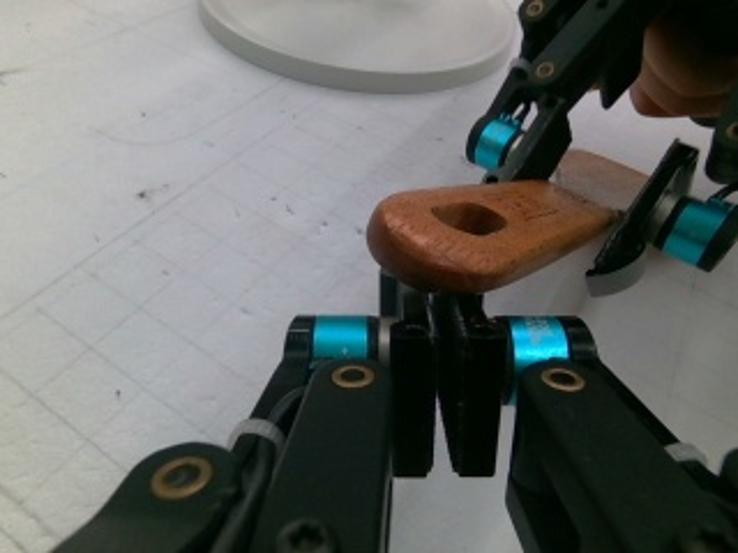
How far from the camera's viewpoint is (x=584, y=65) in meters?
0.143

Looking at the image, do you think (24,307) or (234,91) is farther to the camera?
(234,91)

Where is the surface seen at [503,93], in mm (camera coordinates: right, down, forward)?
(41, -56, 151)

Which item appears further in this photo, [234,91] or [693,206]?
[234,91]

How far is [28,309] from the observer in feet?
0.542

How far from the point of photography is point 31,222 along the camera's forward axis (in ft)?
0.620

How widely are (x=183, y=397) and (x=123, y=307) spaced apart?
41mm

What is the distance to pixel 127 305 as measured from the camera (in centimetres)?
17.1

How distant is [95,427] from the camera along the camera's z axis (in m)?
0.143

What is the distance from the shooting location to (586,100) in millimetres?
298

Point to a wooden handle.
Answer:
[485, 236]

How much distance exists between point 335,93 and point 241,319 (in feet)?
0.499

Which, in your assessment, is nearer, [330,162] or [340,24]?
[330,162]

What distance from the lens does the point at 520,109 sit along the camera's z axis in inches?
6.01

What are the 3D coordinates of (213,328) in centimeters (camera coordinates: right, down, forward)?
(-5.2, 1.7, 16.8)

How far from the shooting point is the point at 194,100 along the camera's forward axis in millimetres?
251

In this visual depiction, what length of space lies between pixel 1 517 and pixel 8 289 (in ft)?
0.251

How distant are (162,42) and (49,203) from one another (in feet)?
0.450
